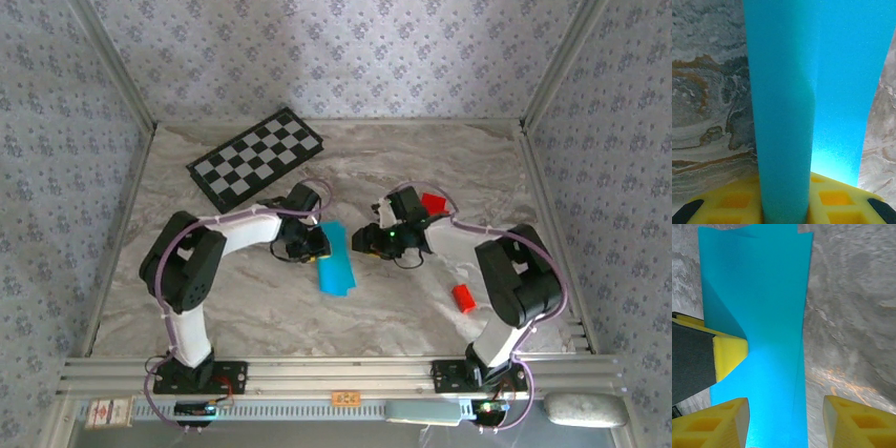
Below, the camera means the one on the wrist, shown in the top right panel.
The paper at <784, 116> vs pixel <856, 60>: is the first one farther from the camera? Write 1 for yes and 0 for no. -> 0
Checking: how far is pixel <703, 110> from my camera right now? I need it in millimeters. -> 68
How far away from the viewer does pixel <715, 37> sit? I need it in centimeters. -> 6.0
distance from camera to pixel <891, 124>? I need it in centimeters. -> 12.9
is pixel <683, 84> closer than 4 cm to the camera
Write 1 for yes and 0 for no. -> 0
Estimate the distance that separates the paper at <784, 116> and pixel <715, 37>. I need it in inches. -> 1.5
